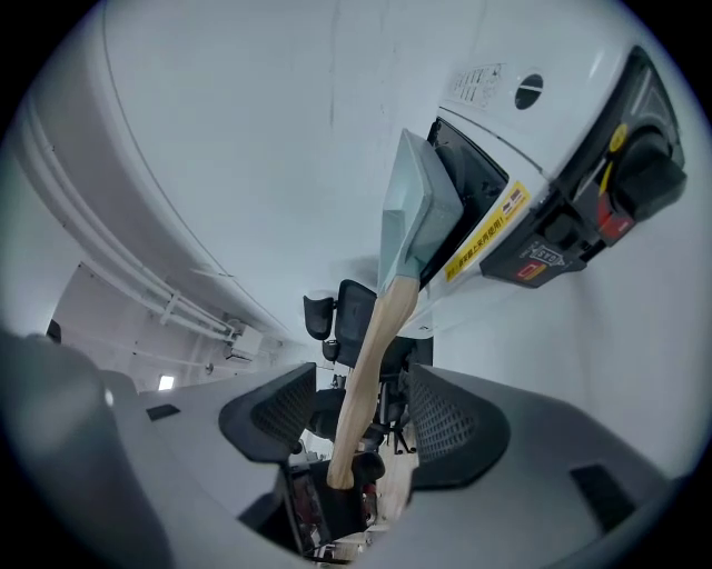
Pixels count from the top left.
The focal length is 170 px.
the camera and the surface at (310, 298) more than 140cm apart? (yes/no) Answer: No.
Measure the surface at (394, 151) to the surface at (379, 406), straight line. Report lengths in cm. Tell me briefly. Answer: Just about 130.4cm.
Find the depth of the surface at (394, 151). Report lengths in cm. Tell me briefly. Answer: It's 41.8cm away.
